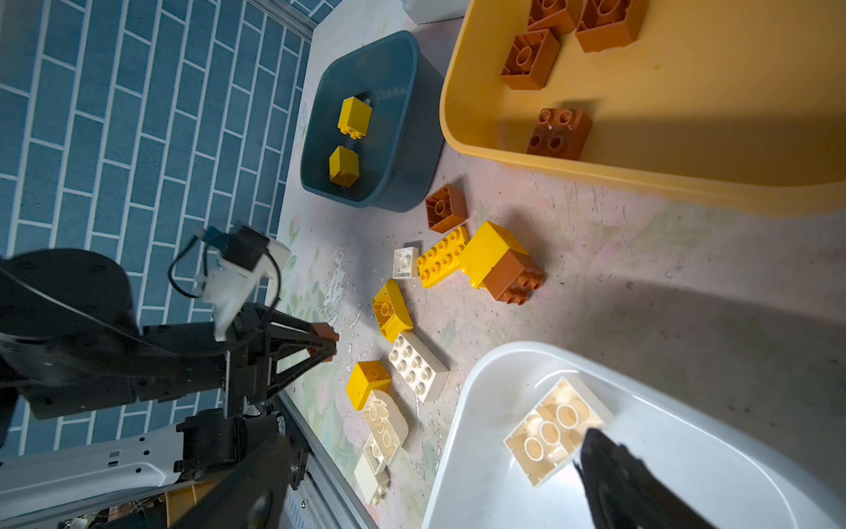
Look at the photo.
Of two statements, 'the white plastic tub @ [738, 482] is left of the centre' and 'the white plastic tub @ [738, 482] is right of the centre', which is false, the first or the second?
the first

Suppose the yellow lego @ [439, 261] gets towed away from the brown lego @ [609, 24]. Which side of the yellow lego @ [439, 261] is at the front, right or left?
left

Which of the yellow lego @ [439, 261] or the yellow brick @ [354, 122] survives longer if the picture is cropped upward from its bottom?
the yellow brick

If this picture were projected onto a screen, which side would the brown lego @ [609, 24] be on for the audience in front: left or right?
right

